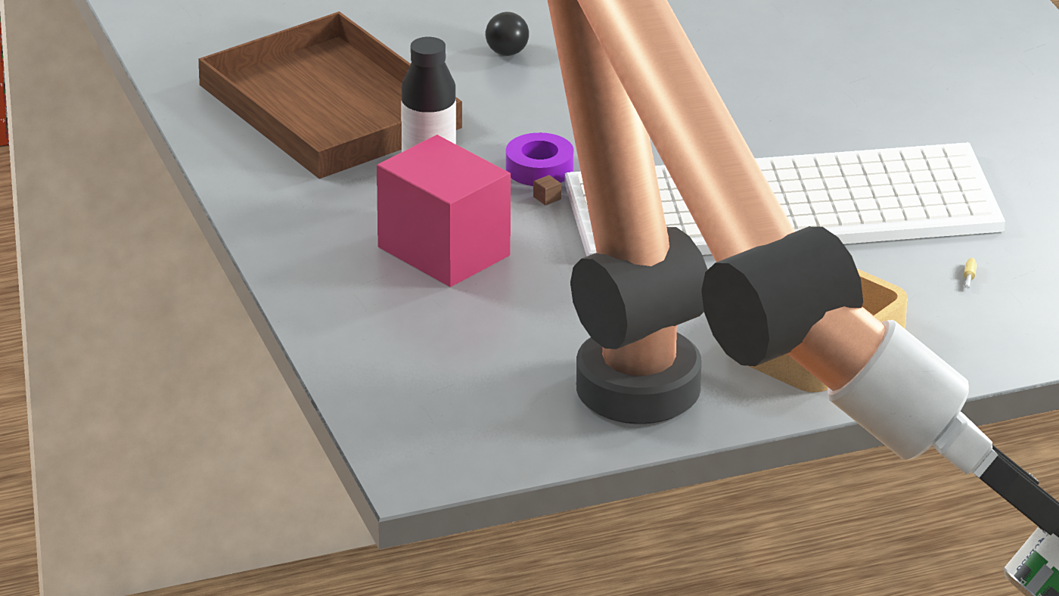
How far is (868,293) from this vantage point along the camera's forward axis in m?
3.665

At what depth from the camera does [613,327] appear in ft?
11.474

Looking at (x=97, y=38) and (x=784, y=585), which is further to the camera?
(x=784, y=585)

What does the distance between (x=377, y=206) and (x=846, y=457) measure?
141.7 cm

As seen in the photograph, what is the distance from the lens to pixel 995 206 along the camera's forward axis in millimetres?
3792

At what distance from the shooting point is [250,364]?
4781 mm

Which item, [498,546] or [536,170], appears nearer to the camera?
[536,170]

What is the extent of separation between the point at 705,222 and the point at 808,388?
18.57 inches

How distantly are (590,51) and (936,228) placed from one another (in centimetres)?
46.4

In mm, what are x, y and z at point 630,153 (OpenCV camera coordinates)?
(79, -113, 3466)

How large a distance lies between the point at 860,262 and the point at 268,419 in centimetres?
123.2

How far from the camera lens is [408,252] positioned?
146.82 inches

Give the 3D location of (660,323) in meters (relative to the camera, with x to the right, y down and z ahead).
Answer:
(0.103, 0.020, 3.505)

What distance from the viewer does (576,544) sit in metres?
4.970

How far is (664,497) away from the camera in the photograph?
5.047m

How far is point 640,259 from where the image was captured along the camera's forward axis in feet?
11.447

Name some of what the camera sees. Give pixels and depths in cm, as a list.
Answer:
- plug (970, 271): 371.6 cm

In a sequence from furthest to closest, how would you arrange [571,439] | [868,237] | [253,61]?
[253,61]
[868,237]
[571,439]
